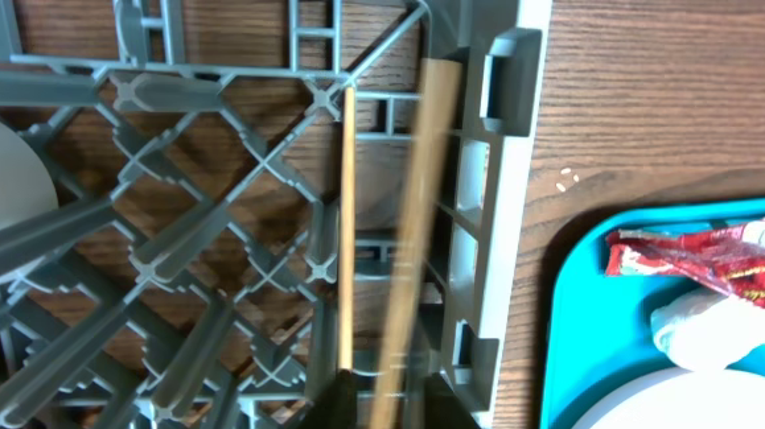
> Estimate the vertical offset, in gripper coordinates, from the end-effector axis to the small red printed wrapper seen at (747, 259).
down: 42 millimetres
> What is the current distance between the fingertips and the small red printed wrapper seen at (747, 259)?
245 millimetres
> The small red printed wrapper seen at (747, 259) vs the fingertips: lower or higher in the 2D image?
higher
